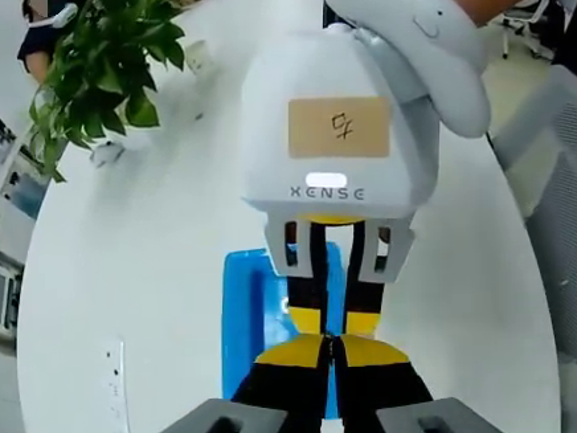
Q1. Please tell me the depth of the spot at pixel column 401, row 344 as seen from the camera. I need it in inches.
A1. Its depth is about 9.7 in.

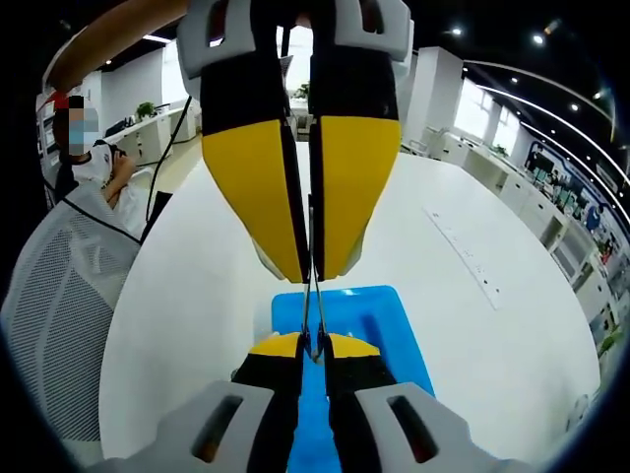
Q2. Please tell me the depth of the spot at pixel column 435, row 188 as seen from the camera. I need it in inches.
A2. Its depth is about 21.9 in.

